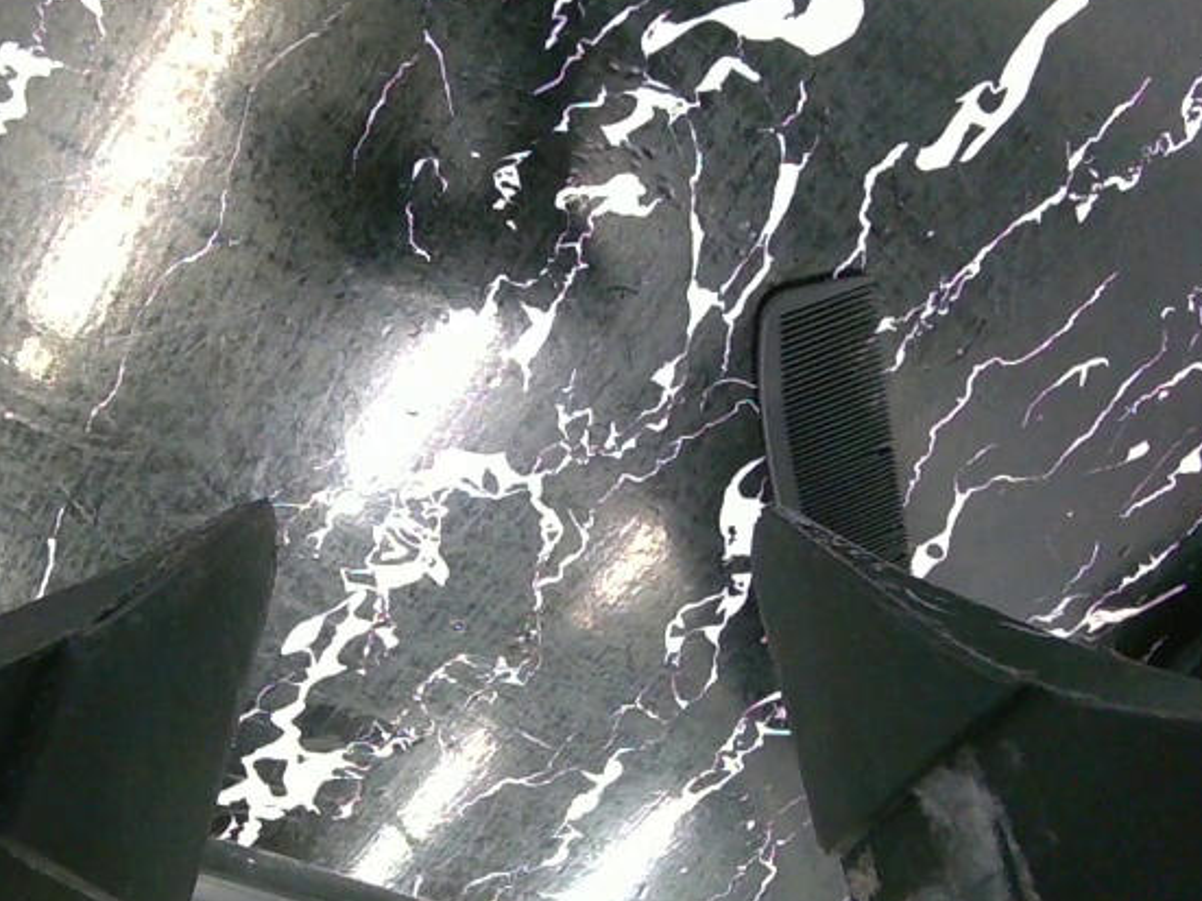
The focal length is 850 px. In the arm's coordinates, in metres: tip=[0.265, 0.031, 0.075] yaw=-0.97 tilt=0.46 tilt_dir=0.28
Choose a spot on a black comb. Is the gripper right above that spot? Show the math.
Black comb: pixel (821, 369)
Where the gripper would land: (472, 378)
Offset right in the picture ≈ 0.091 m
Offset up in the picture ≈ -0.002 m
Picture right, in the arm's axes = (cos(yaw), sin(yaw)) = (cos(-0.97), sin(-0.97)) = (0.565, -0.825)
Picture up, in the arm's axes = (-sin(yaw), cos(yaw)) = (0.825, 0.565)
Move = offset right × picture right + offset up × picture up = 0.091 × (0.565, -0.825) + (-0.002) × (0.825, 0.565) = (0.050, -0.076) m
New position = tip + move = (0.265, 0.031) + (0.050, -0.076) = (0.315, -0.045) m
Length of the move = √(0.050² + (-0.076)²) = 0.091 m
Lined up (within 0.02 m)? 0.091 ≥ 0.02, so no
